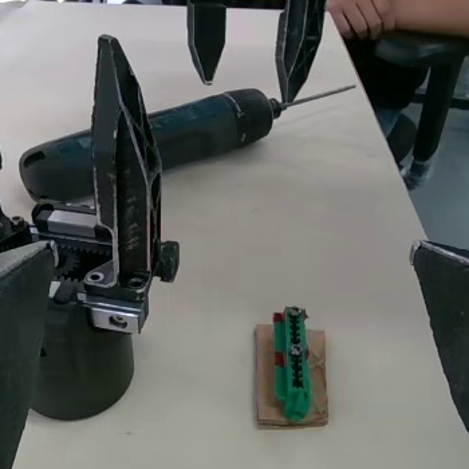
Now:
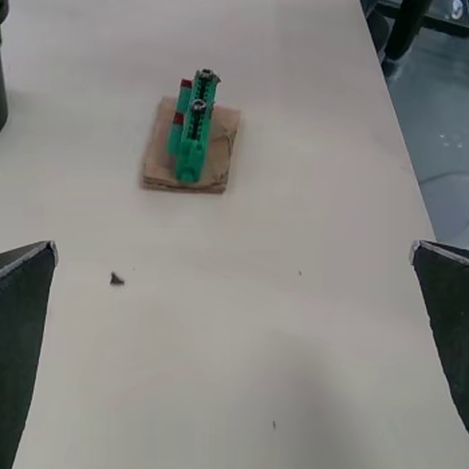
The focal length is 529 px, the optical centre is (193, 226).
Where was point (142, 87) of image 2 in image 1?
[235, 310]
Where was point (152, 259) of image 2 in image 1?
out of view
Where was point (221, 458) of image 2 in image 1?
out of view
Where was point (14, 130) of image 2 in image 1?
[139, 375]
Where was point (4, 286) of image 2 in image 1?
on the gripper
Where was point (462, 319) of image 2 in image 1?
on the gripper
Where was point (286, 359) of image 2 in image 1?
out of view
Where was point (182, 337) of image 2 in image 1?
out of view
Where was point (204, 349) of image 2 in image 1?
out of view
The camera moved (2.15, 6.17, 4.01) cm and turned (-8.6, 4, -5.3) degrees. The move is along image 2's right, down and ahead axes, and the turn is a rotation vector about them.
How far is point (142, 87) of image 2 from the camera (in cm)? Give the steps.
Same point in image 1: (235, 310)
Lens distortion: small
Without the rotation = (235, 310) rotated by (8.6, -4, 5.3) degrees = (193, 232)
Parallax in y = 232 - 87 = 145 px
Pixels from centre = 232 - 226 = 6 px
Depth = (focal length * move down - pixels from centre * move ahead) / parallax = (529 * 6.17 - 6 * 4.01) / 145 = (3263.93 - 24.06) / 145 = 3239.87 / 145 = 22.3 cm
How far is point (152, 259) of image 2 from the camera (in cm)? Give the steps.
Same point in image 1: out of view, so can't triangulate
Depth: about 15.7 cm
